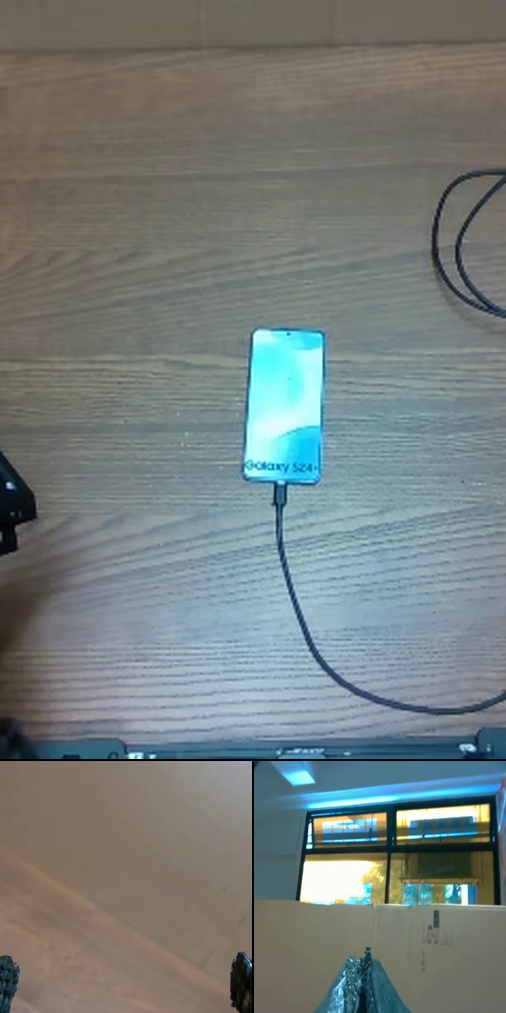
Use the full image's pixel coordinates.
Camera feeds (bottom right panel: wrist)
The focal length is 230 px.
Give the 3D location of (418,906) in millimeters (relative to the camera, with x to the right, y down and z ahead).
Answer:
(146, 77, 891)

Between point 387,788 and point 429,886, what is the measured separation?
1.259 metres

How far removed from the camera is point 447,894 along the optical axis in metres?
2.776

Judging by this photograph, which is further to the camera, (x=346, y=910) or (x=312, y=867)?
(x=312, y=867)

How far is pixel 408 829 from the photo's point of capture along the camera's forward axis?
293.7 centimetres

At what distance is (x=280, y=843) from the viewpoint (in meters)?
3.126

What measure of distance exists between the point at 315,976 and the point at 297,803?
8.753 ft

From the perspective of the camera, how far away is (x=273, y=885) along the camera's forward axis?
304.5 centimetres

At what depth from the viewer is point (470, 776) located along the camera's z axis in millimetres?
2351

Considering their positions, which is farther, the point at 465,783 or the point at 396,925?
the point at 465,783

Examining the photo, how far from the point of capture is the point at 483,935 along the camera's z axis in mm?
819

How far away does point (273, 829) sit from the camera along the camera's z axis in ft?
10.431

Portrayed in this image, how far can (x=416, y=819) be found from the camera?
293.8 cm

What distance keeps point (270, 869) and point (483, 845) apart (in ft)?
9.113

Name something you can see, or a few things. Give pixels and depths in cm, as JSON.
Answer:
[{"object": "cardboard wall", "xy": [460, 950], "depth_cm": 82.5}]

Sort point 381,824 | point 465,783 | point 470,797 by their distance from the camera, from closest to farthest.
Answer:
1. point 465,783
2. point 470,797
3. point 381,824

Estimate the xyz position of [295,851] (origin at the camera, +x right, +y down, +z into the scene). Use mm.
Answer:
(-1164, -488, 3065)

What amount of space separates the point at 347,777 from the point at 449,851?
1505 millimetres
